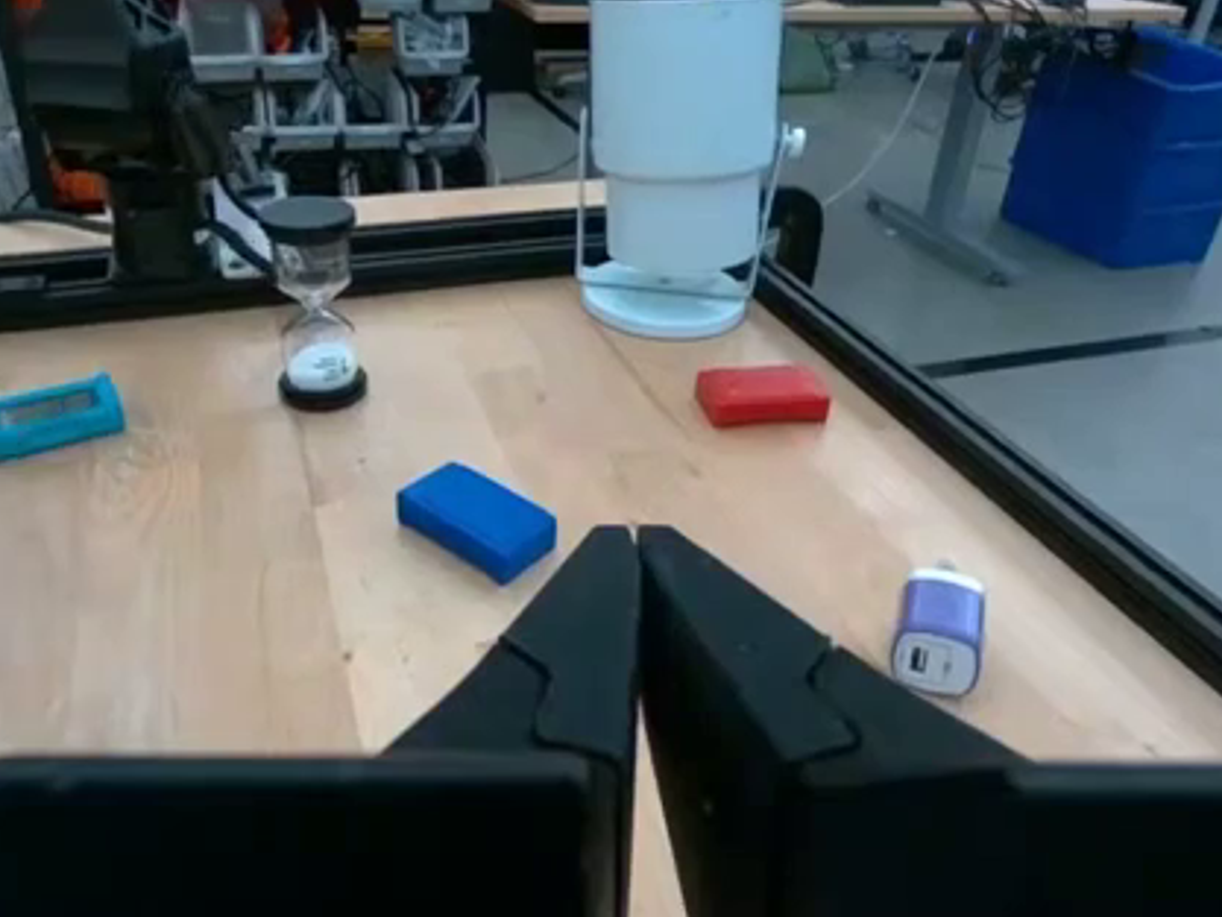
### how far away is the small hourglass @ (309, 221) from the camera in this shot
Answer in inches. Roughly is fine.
The small hourglass @ (309, 221) sits about 18 in away.

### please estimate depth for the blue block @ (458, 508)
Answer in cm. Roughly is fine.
Roughly 40 cm from the viewpoint.

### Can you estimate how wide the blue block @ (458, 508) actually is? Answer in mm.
35 mm wide.

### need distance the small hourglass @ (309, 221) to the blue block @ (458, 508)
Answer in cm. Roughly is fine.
Looks like 16 cm.

